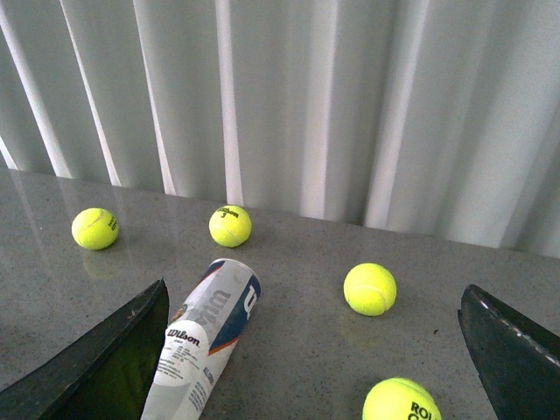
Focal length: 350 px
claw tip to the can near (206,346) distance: 27.1 cm.
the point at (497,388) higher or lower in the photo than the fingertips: Lower.
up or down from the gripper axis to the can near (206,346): Down.
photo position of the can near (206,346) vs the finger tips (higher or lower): Lower.
